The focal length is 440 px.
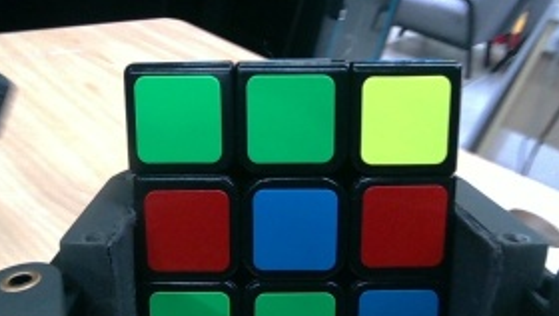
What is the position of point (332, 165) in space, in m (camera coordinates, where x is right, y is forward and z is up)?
(0.009, 0.078, -0.001)

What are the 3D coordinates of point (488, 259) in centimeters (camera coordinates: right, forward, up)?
(3.3, 7.1, -1.6)

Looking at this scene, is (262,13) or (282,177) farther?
(262,13)

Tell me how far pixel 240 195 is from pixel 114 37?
1.749 ft

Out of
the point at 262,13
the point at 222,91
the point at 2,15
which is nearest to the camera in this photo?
the point at 222,91

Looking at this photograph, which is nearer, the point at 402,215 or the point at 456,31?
the point at 402,215

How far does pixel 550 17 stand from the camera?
1.30m

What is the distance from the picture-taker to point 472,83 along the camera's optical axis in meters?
2.90

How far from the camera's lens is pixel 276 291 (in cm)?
8.1

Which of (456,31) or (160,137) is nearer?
(160,137)

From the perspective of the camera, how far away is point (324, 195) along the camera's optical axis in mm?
78

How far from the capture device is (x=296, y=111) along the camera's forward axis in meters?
0.08

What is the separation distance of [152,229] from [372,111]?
4.4 cm

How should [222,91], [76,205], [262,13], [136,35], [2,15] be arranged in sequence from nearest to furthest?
[222,91], [76,205], [136,35], [2,15], [262,13]

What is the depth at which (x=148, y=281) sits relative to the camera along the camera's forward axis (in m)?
0.08

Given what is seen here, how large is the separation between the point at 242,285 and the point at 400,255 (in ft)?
0.10

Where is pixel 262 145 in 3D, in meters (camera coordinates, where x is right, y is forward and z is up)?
(-0.003, 0.077, 0.002)

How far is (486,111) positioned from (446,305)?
5.433ft

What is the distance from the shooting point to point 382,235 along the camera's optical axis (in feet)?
0.26

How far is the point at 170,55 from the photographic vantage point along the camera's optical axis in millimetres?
529

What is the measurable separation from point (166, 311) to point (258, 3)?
1500 mm

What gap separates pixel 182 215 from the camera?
0.253 feet

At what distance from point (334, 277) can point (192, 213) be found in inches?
1.16
